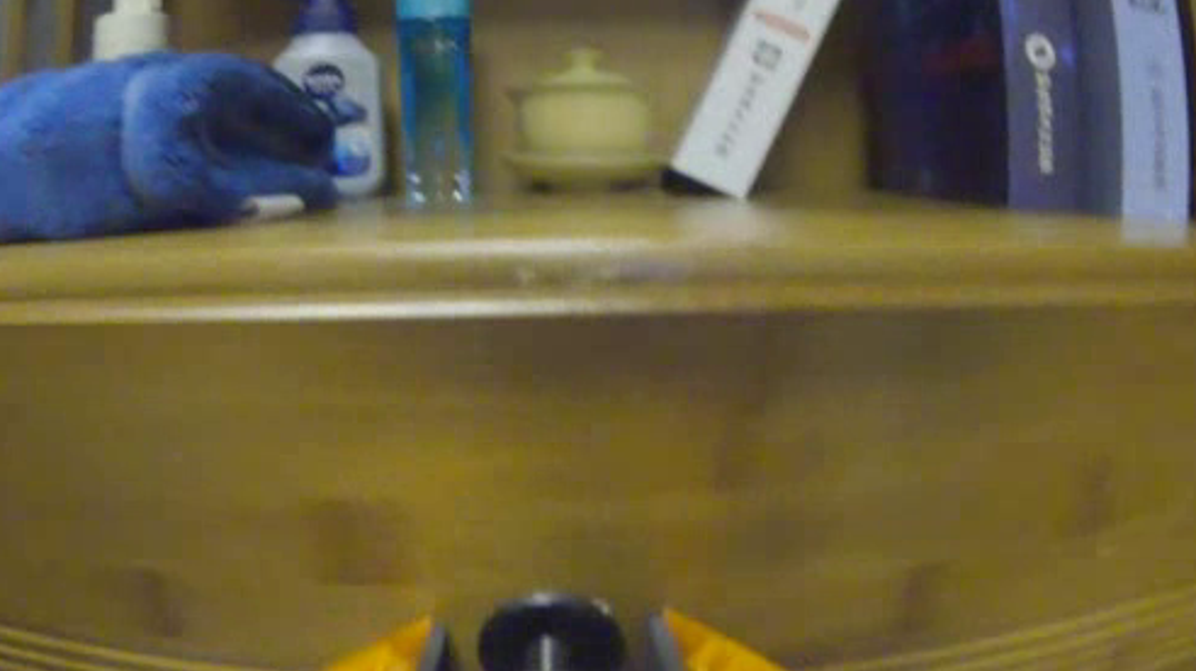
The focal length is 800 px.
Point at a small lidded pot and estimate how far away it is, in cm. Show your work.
Pixel: (582, 120)
Edge pixels: (516, 123), (652, 116)
Apparent size = sqrt((652 - 516)^2 + (123 - 116)^2) = 136 px
True size ≈ 6.6 cm
Distance from the camera = focal length * true size / apparent size = 800 * 6.6 / 136 = 38.8 cm
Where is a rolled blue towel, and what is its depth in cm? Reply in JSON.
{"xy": [57, 149], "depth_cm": 18.5}
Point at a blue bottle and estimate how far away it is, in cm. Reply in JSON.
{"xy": [433, 83], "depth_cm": 38.2}
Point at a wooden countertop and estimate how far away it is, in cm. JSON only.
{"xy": [825, 249], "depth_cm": 14.0}
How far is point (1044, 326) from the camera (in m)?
0.134
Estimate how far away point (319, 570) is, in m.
0.144
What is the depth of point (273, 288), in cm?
13.9
